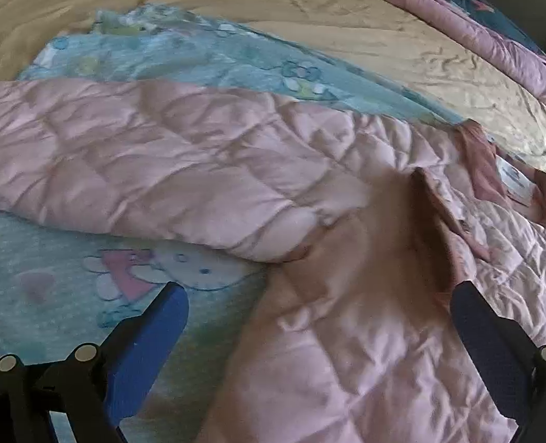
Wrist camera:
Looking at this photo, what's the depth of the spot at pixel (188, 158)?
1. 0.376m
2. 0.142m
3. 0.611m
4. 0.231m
4
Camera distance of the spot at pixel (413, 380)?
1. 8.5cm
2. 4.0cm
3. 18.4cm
3
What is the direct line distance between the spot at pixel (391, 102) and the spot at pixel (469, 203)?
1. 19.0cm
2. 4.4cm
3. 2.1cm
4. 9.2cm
1
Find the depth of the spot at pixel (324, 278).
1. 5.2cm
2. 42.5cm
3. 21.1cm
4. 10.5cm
3
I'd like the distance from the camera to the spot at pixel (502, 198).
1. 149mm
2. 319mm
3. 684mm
2
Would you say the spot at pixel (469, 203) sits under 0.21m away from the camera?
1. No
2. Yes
1
